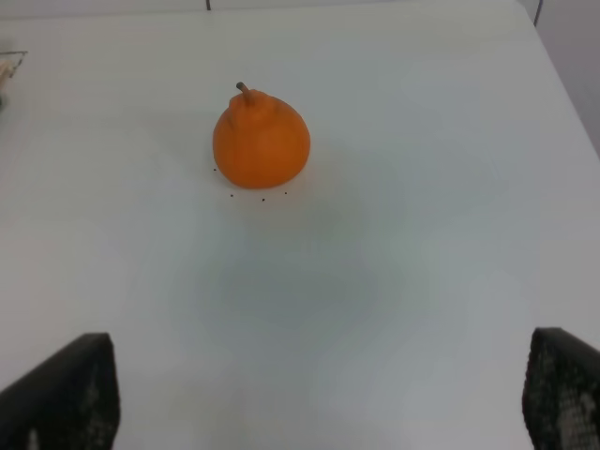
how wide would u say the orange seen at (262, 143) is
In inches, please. Looks like 3.2in.
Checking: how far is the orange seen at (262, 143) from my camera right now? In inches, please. I'd estimate 18.3in.
